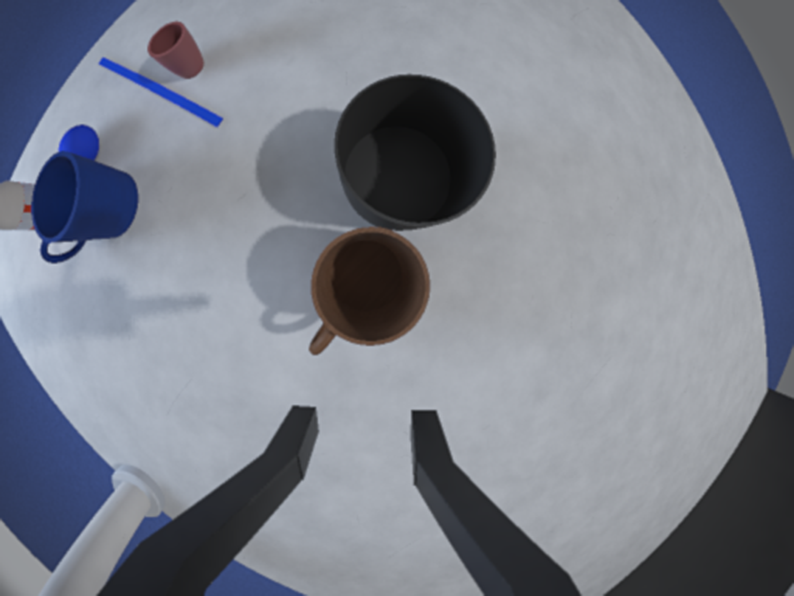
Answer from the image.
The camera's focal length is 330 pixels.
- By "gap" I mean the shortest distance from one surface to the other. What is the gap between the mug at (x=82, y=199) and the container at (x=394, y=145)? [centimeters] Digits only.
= 23.1
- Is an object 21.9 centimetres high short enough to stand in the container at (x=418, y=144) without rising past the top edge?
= No.
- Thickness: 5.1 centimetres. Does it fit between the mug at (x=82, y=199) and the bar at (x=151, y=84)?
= Yes.
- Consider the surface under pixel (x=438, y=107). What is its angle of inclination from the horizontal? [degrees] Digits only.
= 89
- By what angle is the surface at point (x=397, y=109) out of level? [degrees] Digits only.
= 89
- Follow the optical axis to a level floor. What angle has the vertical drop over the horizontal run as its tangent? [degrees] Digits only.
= 78
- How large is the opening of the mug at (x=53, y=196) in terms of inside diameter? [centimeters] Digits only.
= 7.7
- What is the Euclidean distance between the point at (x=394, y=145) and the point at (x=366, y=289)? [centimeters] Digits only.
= 14.5
